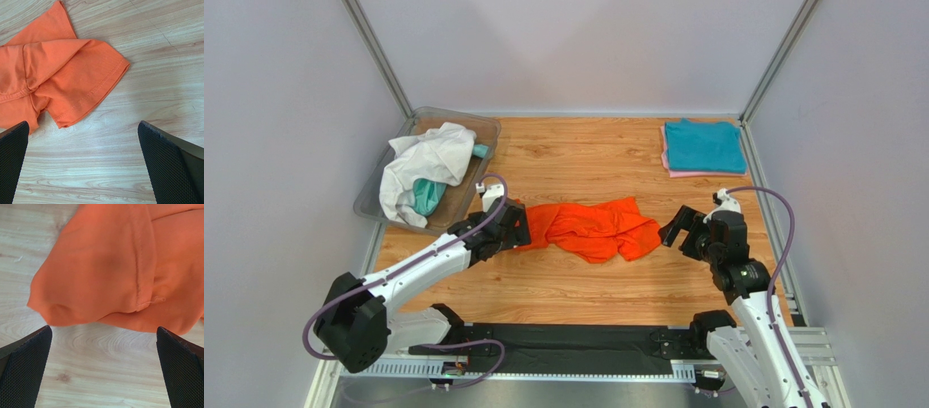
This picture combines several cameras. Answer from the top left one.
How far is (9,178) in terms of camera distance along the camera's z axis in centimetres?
10.6

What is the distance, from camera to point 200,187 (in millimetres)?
73

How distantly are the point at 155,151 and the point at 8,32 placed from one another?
34.8cm

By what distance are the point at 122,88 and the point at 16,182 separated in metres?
0.19

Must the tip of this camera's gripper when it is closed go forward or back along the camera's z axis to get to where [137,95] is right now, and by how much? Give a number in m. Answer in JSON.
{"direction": "forward", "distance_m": 0.110}

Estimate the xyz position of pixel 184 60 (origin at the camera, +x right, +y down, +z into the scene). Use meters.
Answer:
(0.102, -0.052, 0.237)

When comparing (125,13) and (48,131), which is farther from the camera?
(48,131)

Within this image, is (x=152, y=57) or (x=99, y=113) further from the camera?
(x=99, y=113)

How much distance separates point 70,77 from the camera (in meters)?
0.28

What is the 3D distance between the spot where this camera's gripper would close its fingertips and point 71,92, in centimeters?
13.5

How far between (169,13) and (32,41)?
223mm

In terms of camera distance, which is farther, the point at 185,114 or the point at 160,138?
the point at 185,114

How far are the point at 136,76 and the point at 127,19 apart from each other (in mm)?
82

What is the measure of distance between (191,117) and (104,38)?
0.522ft

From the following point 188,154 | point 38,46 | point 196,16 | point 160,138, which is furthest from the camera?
point 38,46

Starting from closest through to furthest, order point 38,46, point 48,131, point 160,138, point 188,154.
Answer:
point 188,154 → point 160,138 → point 38,46 → point 48,131

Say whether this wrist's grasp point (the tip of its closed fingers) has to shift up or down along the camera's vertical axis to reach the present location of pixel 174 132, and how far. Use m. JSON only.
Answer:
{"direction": "down", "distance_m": 0.023}

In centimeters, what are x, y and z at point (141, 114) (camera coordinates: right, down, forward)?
(5.4, 1.7, 25.7)

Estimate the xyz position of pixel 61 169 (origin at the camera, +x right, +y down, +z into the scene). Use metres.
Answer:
(-0.069, 0.115, 0.306)

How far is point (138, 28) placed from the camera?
0.834ft

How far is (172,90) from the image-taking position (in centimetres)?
24.3

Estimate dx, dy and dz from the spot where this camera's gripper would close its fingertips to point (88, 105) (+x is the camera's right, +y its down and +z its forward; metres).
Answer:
(-0.007, -0.011, 0.124)

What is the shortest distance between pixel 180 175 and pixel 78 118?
0.20m

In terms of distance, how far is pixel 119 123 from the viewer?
268 mm

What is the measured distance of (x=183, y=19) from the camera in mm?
236

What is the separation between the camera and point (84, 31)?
0.28m

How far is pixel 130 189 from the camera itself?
266 mm
